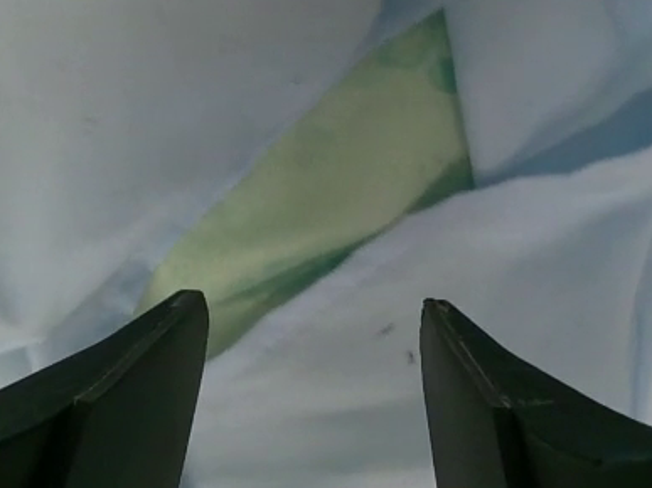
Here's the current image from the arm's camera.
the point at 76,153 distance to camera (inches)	6.6
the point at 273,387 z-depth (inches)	8.9
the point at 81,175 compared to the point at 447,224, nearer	point at 81,175
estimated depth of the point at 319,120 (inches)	7.6
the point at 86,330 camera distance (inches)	7.7
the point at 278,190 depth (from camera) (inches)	8.0
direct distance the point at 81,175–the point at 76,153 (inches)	0.2
